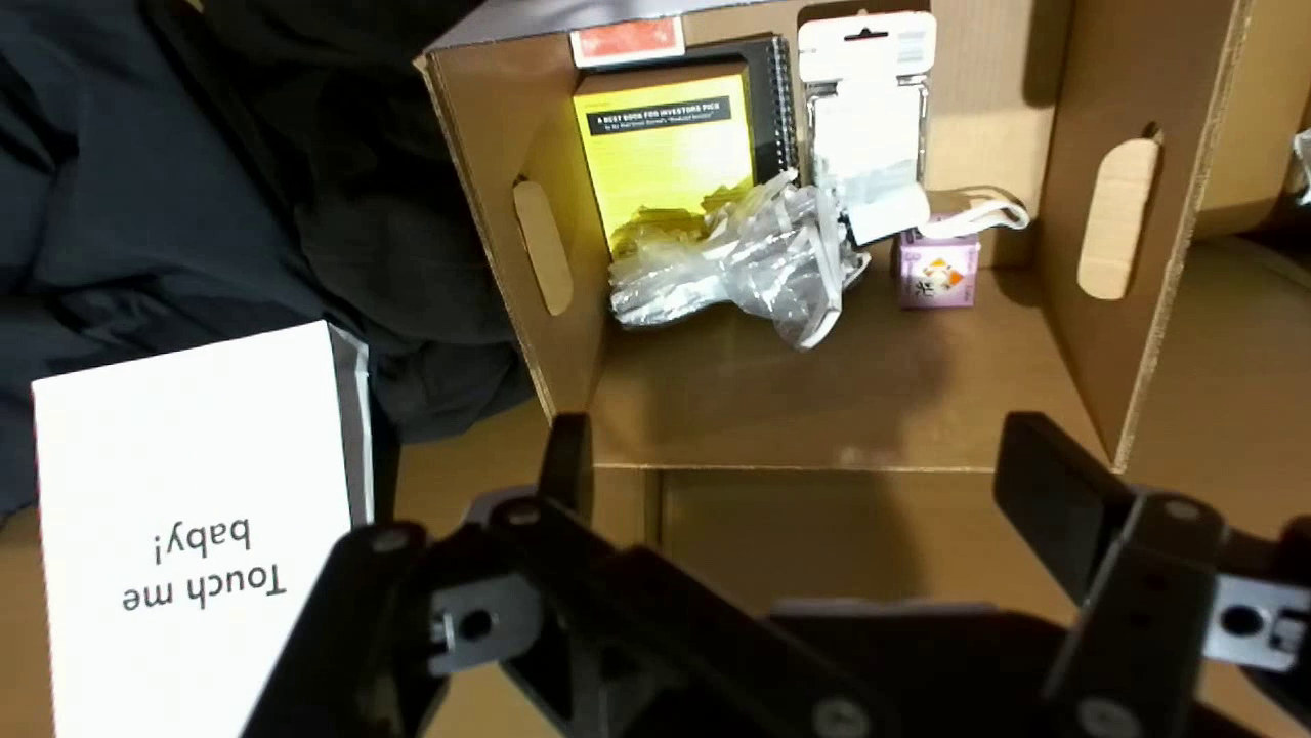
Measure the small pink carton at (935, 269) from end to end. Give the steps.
Actual size ≈ 6.2 cm
Edge pixels: (899, 268), (975, 272)
Apparent size = √((975 - 899)² + (272 - 268)²) = 76 px
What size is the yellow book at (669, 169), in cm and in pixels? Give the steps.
Actual size ≈ 13.8 cm
Edge pixels: (657, 68), (677, 230)
Apparent size = √((677 - 657)² + (230 - 68)²) = 163 px
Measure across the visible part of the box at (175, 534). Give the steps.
Actual size ≈ 23.5 cm
Edge pixels: (42, 542), (351, 525)
Apparent size = √((351 - 42)² + (542 - 525)²) = 309 px
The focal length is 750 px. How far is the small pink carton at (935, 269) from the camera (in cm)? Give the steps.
Depth = focal length × actual size / apparent size = 750 × 6.2 / 76 = 61.2 cm
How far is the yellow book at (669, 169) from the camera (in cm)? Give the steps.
Depth = focal length × actual size / apparent size = 750 × 13.8 / 163 = 63.5 cm
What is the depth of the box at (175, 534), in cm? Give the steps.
Depth = focal length × actual size / apparent size = 750 × 23.5 / 309 = 57.0 cm
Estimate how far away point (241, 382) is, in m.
0.545
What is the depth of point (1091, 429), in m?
0.534
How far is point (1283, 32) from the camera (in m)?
0.606
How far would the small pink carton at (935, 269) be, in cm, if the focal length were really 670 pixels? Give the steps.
Depth = focal length × actual size / apparent size = 670 × 6.2 / 76 = 54.7 cm
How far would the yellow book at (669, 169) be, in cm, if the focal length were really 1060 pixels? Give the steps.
Depth = focal length × actual size / apparent size = 1060 × 13.8 / 163 = 89.7 cm
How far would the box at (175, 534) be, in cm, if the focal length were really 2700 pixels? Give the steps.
Depth = focal length × actual size / apparent size = 2700 × 23.5 / 309 = 205.3 cm
